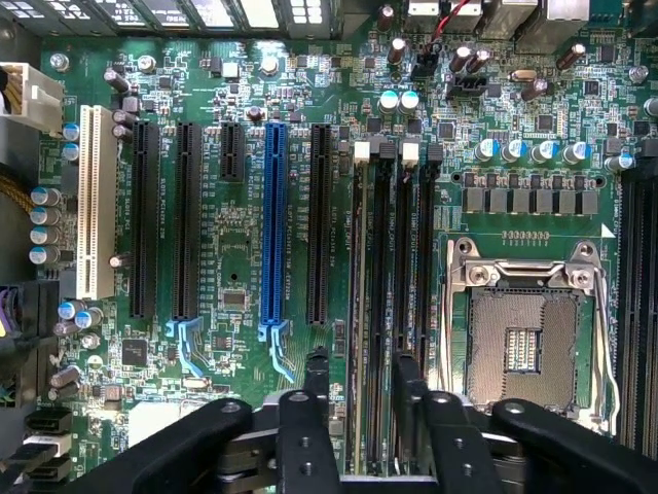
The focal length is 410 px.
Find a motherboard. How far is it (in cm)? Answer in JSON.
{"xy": [268, 206], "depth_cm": 18.5}
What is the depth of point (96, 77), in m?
0.192
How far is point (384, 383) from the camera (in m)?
0.188
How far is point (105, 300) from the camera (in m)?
0.193
